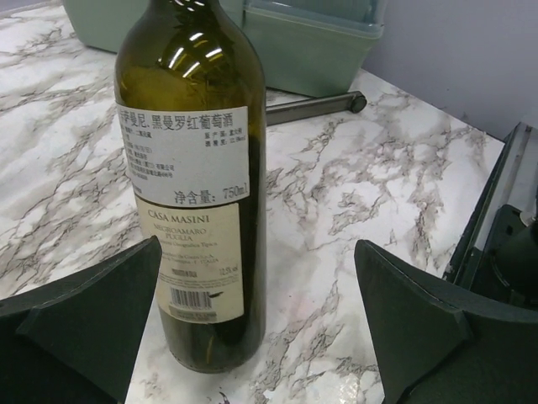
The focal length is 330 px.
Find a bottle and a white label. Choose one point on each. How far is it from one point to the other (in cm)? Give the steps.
Bottle: pixel (189, 87), depth ≈ 14.1 cm
White label: pixel (187, 157), depth ≈ 15.1 cm
Difference across the image ≈ 2.9 cm
Depth difference = 15.1 − 14.1 = 1.0 cm
Distance = √(difference across the image² + depth difference²) = √(2.9² + 1.0²) = 3.1 cm
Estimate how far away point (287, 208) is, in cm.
35.7
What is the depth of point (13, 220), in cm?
29.9
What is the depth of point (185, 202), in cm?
16.1
